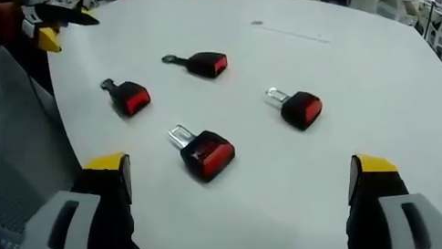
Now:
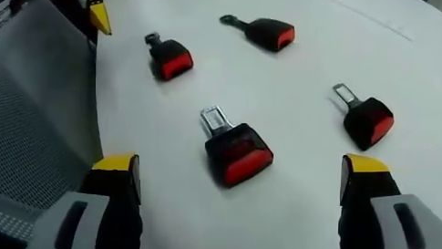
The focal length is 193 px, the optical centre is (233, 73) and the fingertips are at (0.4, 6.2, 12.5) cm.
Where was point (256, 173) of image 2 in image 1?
[225, 166]
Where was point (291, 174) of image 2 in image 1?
[251, 160]
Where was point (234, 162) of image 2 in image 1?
[208, 158]
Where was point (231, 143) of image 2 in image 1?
[200, 145]
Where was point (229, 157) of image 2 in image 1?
[203, 155]
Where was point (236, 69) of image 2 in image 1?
[186, 96]
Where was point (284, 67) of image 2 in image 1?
[223, 87]
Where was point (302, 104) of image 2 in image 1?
[244, 110]
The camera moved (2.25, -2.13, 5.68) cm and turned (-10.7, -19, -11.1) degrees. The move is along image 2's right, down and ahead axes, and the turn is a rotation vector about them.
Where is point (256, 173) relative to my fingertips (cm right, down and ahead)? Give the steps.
In image 1: (225, 166)
Lens distortion: too large to triangulate
Depth by eye ~ 15.3 cm
Right of the camera ~ 2.0 cm
Down from the camera ~ 8.8 cm
From the fingertips = (right, down, depth) - fingertips = (2.0, 8.8, 15.3) - (0.4, 6.2, 12.5) = (1.6, 2.6, 2.8) cm
Between the fingers? no
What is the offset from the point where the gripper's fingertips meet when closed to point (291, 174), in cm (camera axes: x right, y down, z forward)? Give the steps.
In image 1: (251, 160)
Lens distortion: too large to triangulate
Depth by eye ~ 15.3 cm
Right of the camera ~ 5.3 cm
Down from the camera ~ 9.2 cm
From the fingertips = (right, down, depth) - fingertips = (5.3, 9.2, 15.3) - (0.4, 6.2, 12.5) = (4.9, 3.0, 2.8) cm
Between the fingers? no
